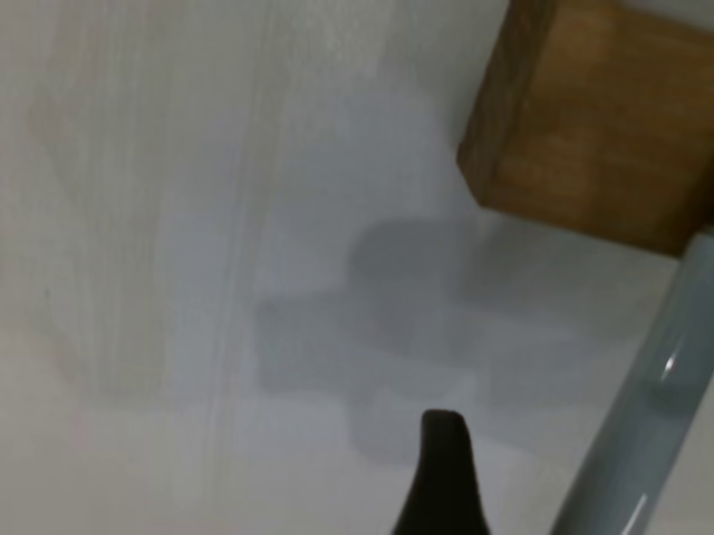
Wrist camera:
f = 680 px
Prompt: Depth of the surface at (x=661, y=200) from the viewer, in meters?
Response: 0.103 meters.

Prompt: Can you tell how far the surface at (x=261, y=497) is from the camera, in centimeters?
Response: 17.0 centimeters.

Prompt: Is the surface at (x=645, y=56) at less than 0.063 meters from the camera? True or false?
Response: False.

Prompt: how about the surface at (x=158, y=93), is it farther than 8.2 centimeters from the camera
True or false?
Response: True.

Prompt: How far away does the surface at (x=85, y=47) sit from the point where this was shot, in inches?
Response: 5.1 inches.

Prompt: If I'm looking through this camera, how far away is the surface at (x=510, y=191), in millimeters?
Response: 104 millimeters.

